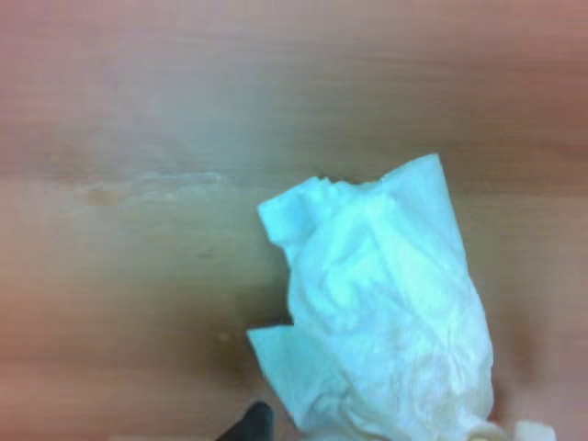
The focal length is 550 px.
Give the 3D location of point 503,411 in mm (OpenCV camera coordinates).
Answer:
(61, 57, 168)

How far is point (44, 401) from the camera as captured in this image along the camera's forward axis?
157 millimetres

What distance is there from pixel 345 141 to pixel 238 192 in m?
0.033

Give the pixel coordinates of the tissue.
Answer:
(387, 312)

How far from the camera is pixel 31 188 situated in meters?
0.148

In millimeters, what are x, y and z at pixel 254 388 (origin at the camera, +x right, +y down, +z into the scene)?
(-14, 48, 160)

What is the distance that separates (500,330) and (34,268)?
134mm

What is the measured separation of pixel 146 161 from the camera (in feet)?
0.488

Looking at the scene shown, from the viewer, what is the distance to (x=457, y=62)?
0.151 m

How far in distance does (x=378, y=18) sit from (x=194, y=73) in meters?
0.051

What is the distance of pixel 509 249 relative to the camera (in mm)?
161

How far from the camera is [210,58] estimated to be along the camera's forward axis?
14.7cm

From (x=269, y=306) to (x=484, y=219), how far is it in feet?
0.218

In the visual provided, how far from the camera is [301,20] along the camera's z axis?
0.484ft

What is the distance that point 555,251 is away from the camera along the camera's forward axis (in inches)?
6.40
